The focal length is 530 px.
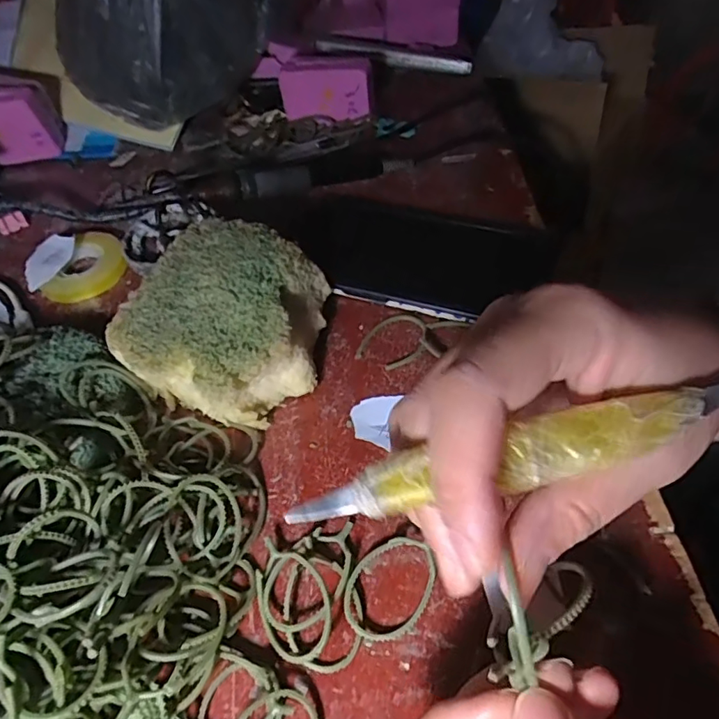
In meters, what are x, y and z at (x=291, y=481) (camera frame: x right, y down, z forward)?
(-0.033, 0.060, 0.261)

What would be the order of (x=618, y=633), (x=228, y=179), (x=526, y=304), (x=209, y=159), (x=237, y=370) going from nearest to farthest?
(x=526, y=304) < (x=618, y=633) < (x=237, y=370) < (x=228, y=179) < (x=209, y=159)

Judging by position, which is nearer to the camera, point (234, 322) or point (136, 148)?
point (234, 322)

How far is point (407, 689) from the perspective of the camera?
0.205 meters

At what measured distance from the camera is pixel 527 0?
1.734 feet

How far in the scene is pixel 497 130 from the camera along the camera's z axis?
1.383ft

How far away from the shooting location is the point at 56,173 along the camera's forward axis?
1.441ft

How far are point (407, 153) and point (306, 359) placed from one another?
220 millimetres

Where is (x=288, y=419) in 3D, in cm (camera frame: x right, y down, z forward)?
(-3.7, 3.1, 28.2)

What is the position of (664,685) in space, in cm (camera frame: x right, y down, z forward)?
(11.2, 12.0, 19.7)

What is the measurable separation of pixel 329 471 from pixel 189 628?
90 mm

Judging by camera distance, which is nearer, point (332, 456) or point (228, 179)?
point (332, 456)

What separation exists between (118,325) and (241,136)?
23.8cm

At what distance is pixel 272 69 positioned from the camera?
457 mm

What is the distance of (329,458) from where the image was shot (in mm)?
267

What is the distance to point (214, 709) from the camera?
0.207 m

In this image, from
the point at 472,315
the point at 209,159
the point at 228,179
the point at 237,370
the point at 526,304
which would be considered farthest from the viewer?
the point at 209,159

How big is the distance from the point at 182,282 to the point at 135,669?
0.586ft

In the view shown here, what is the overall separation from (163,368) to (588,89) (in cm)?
51.8

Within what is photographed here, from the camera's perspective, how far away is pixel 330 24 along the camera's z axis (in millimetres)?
553

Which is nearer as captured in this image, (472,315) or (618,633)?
(618,633)

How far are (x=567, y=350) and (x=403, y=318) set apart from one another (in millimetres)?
173

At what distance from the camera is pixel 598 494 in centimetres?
14.8
